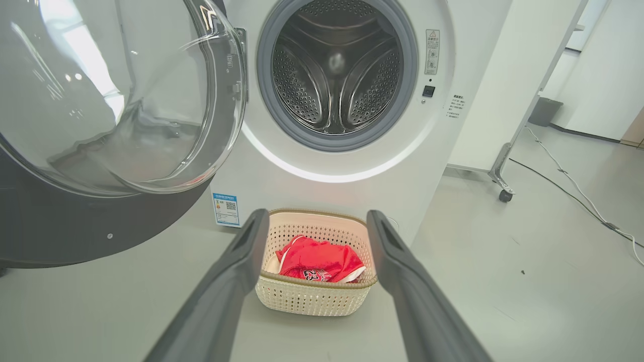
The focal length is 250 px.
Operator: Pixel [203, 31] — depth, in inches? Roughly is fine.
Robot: 14 in
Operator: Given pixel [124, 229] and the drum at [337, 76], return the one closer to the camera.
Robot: pixel [124, 229]
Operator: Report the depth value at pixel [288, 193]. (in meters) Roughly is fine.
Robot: 0.65 m
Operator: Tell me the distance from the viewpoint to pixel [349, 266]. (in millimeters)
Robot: 555 mm
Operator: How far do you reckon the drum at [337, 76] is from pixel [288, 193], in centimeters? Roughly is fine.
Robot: 44 cm
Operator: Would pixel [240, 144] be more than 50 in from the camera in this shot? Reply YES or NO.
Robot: NO
